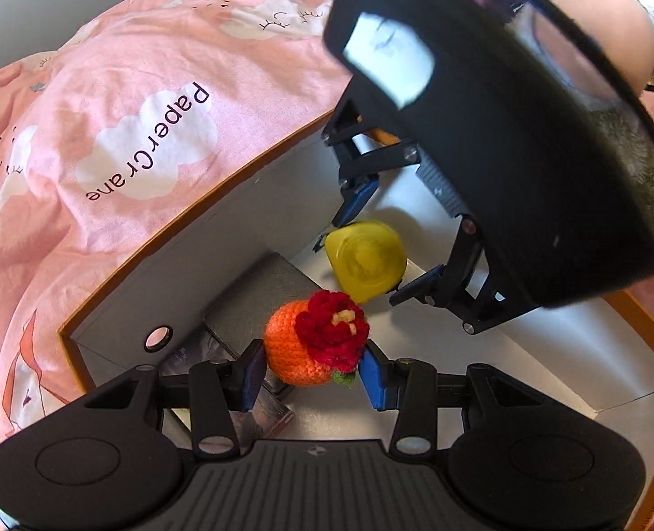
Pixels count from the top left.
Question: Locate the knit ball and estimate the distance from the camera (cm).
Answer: (310, 341), 12.9 centimeters

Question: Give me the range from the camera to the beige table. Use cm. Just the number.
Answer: Not visible

